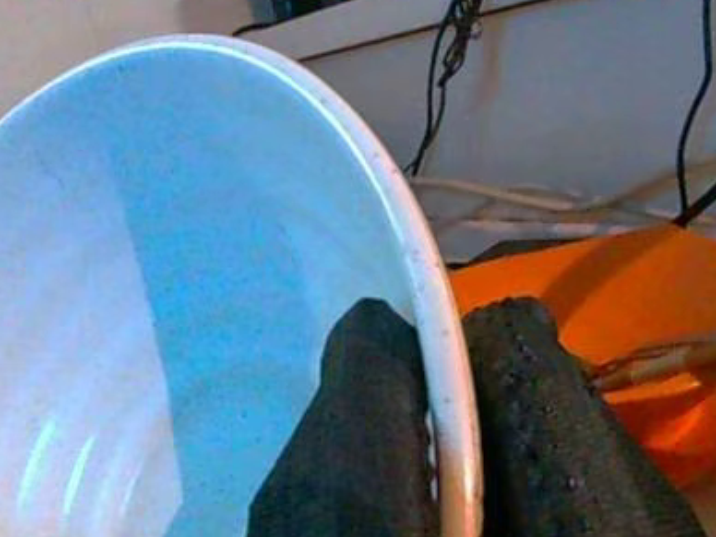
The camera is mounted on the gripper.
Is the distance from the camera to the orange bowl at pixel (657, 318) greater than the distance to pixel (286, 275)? yes
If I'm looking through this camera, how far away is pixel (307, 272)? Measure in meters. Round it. 0.13m
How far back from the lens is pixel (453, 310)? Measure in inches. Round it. 3in
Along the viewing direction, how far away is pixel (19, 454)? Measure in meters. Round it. 0.17m
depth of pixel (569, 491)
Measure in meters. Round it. 0.06m
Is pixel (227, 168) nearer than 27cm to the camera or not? yes
